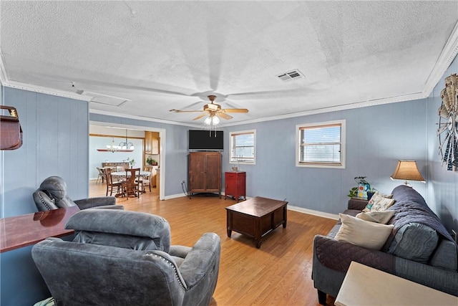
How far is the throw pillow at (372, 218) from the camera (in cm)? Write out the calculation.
Endpoints: (355, 216), (393, 216)
Physical span ~ 38.0 cm
Span in the image = 393 - 355 = 38 px
Focal length ~ 180 px
Depth = focal length * physical span / span in the image = 180 * 38.0 / 38 = 180.0 cm
